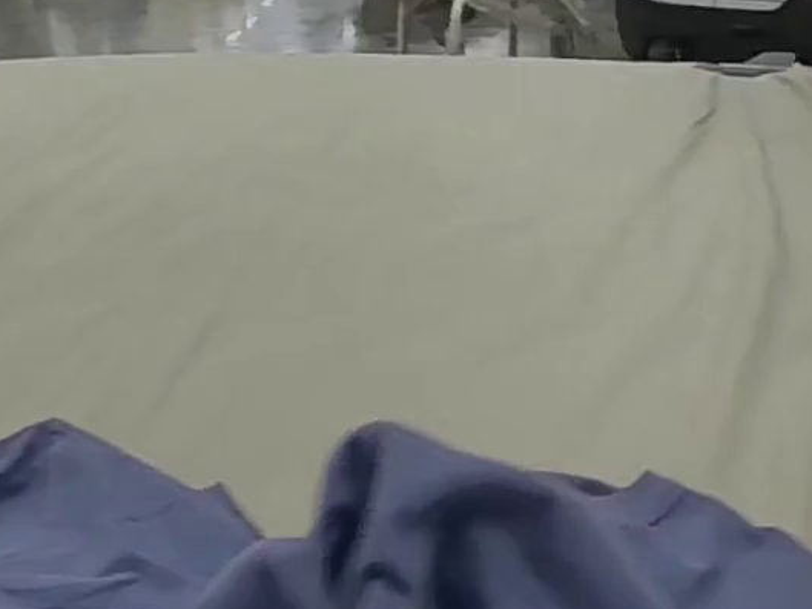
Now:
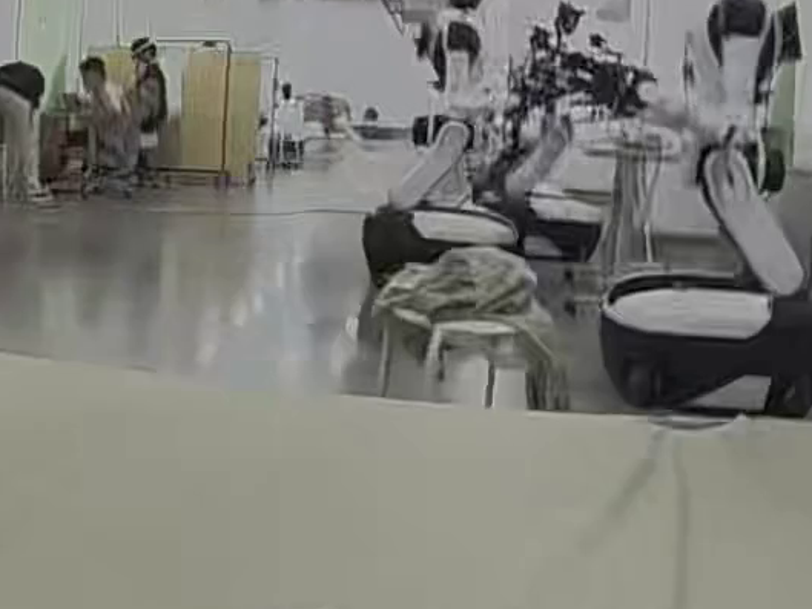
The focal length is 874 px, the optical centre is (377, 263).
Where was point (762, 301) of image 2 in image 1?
out of view
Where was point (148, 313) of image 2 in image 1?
[139, 34]
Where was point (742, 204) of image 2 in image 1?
out of view
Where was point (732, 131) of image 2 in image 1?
out of view
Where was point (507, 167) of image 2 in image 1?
out of view
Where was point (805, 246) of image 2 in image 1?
out of view
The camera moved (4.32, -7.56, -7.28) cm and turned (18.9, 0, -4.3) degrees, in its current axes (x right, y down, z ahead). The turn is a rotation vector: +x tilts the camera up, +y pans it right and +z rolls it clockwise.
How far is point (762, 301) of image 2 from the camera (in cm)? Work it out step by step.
Same point in image 1: out of view, so can't triangulate
Estimated depth: about 248.4 cm
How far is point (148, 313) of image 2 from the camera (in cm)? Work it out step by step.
Same point in image 1: (139, 34)
Lens distortion: too large to triangulate
Estimated depth: about 356.8 cm
